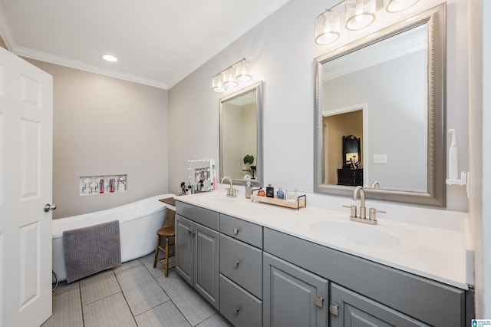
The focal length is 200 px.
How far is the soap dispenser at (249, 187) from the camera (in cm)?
203.1
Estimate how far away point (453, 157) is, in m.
0.966
